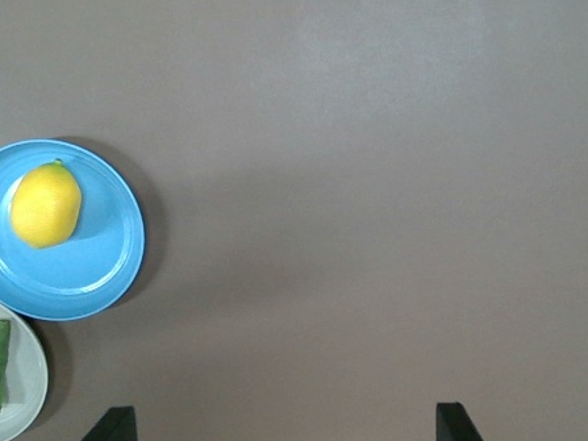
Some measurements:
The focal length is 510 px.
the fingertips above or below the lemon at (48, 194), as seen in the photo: Below.
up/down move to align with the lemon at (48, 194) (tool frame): 0.052 meters up.
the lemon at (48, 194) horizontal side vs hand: Left.
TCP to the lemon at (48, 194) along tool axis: 0.341 meters.
